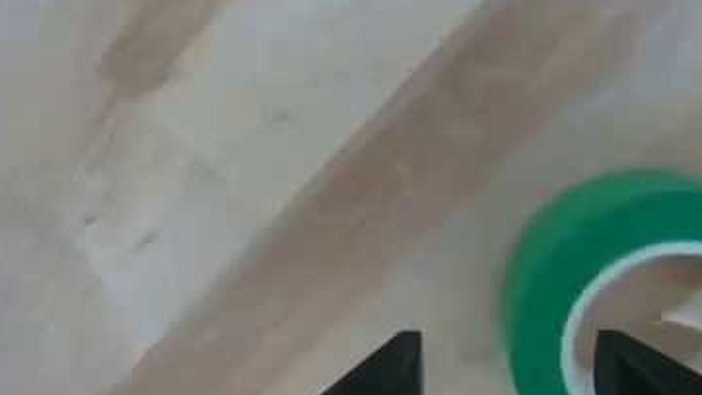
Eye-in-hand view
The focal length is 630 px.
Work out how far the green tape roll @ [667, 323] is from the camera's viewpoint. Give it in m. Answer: 0.129 metres
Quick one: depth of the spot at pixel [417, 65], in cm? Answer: 13.0 centimetres
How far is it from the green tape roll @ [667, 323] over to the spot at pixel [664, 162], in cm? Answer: 3.6 centimetres
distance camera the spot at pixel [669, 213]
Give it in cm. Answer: 10.6 centimetres
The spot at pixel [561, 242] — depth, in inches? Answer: 4.4 inches
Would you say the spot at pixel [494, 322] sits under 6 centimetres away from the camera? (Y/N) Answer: N
